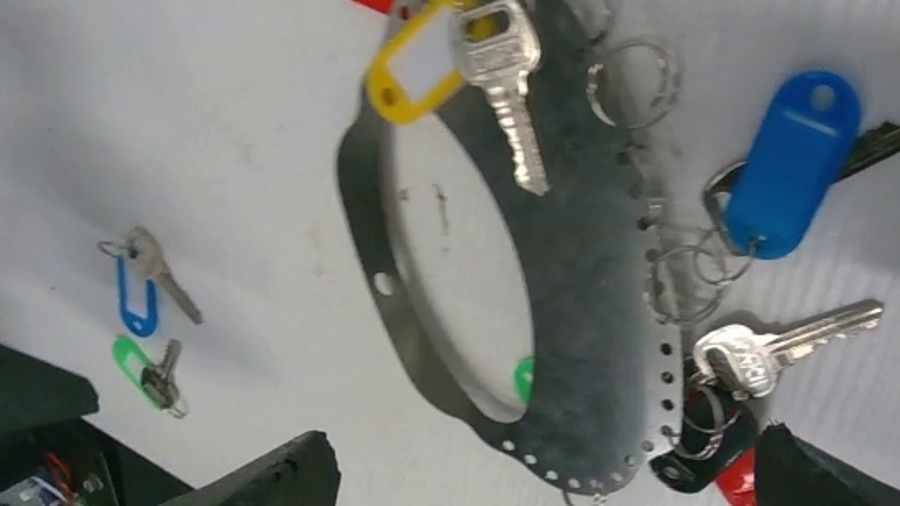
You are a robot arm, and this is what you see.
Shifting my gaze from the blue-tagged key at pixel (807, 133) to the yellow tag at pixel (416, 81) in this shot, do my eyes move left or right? left
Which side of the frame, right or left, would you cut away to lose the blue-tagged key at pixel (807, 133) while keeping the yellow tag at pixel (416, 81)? right
